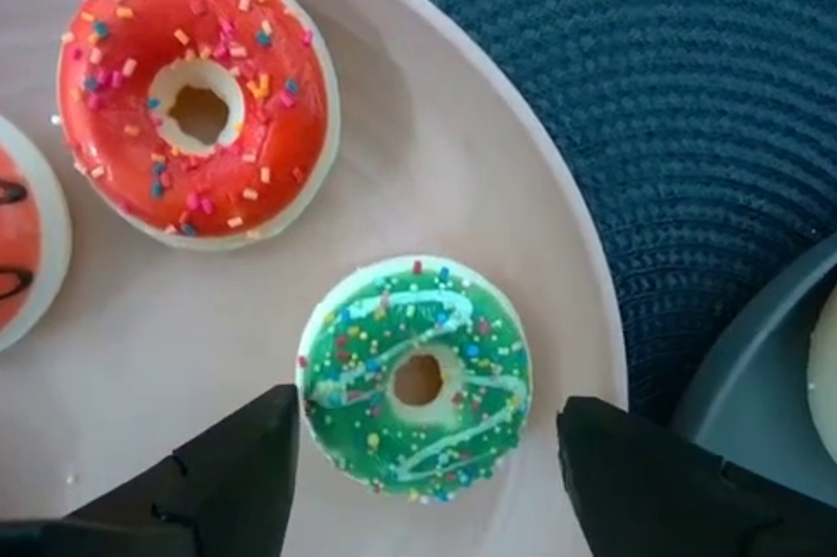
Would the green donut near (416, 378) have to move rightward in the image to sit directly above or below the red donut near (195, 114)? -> No
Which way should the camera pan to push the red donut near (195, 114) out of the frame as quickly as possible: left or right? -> Right
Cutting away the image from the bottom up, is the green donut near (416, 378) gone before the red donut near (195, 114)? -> Yes
